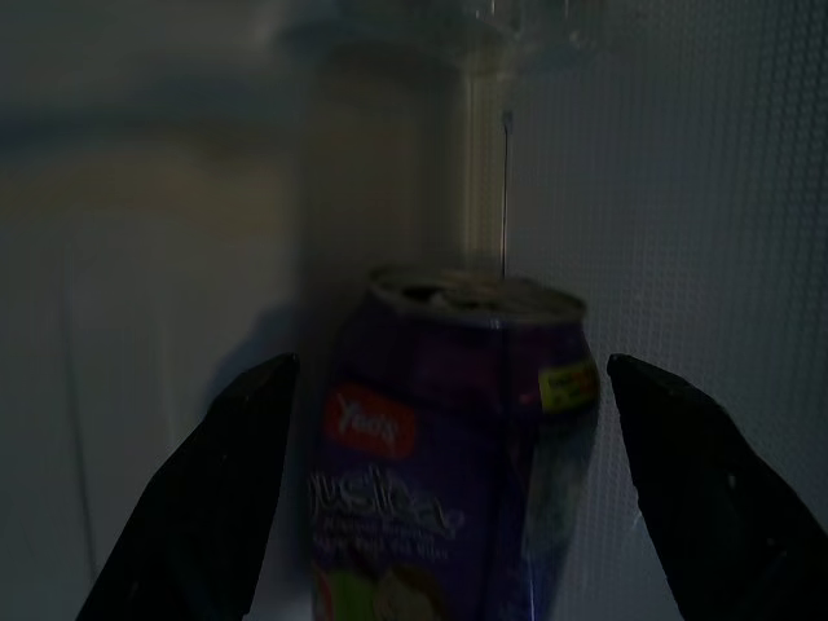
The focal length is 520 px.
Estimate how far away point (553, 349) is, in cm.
9.7
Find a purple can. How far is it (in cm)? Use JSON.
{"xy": [449, 472], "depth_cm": 8.6}
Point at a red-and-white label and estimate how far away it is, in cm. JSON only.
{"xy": [364, 421], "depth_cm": 9.0}
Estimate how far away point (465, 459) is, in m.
0.086
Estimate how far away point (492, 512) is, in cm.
8.8
